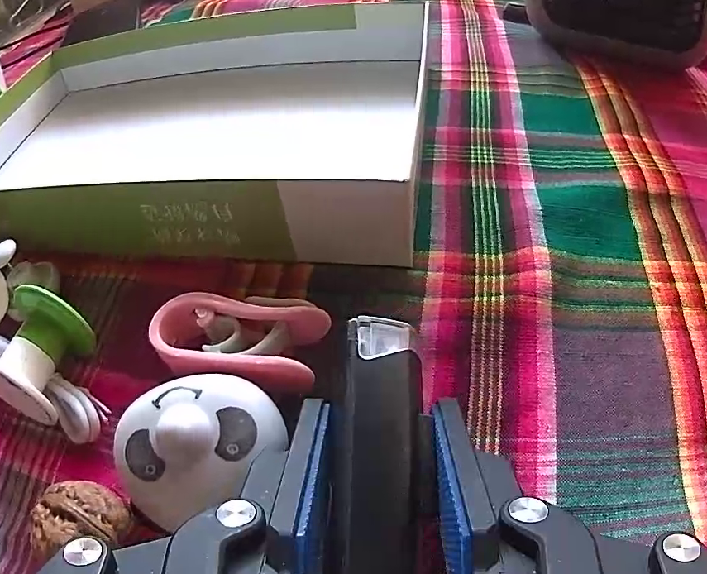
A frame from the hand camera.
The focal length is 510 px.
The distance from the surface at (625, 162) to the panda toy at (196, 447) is 18.8 cm.
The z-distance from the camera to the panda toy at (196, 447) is 10.9 cm.
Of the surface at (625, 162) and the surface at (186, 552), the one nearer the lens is the surface at (186, 552).
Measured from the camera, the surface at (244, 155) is 21.0 cm away.
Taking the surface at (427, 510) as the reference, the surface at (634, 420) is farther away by 2.1 cm.
